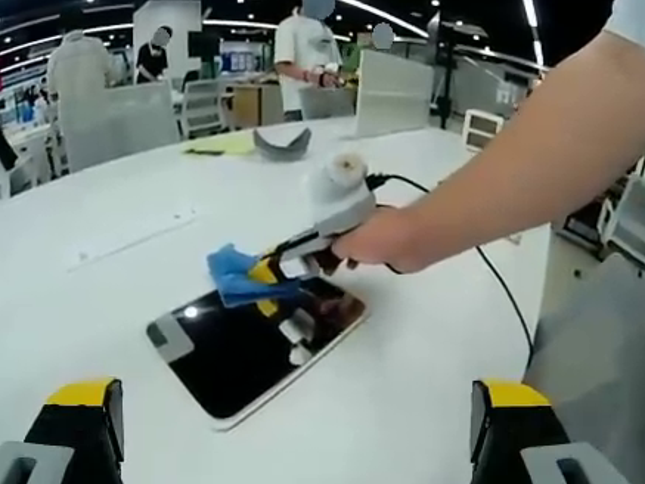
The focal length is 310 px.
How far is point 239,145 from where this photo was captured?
3.331 feet

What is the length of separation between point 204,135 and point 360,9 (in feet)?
14.096

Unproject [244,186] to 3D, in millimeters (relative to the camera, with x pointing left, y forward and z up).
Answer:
(181, 709, 130)

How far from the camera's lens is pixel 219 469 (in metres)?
0.201

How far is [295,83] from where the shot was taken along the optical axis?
1.542 m

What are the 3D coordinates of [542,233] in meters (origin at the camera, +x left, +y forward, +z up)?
(-0.558, 0.647, 0.022)

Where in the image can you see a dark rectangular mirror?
[253, 343]

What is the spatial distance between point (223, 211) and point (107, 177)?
0.470 metres

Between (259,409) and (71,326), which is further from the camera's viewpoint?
(71,326)

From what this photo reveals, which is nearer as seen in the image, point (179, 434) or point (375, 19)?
point (179, 434)

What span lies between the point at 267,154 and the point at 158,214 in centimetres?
41.6

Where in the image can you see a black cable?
[493, 270]

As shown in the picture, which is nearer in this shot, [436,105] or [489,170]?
[489,170]

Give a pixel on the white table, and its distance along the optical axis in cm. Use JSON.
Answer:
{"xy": [65, 313], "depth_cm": 31.0}

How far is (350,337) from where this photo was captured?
13.86 inches

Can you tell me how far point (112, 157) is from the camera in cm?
90.4

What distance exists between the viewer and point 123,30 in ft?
13.576

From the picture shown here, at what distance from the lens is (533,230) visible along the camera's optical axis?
657mm

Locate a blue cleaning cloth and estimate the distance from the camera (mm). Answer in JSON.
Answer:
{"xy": [230, 275], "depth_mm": 395}

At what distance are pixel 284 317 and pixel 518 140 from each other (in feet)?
1.006

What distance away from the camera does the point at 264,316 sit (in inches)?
14.19
